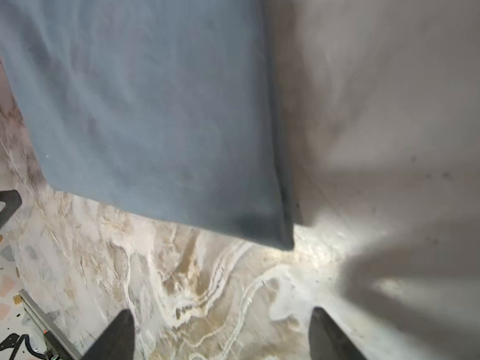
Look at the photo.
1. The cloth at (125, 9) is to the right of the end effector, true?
No.
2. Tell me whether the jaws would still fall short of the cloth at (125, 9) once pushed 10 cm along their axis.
No.
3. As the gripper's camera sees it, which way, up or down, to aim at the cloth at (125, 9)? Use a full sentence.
Seen from the hand camera, aiming at the cloth at (125, 9) calls for a shift up.
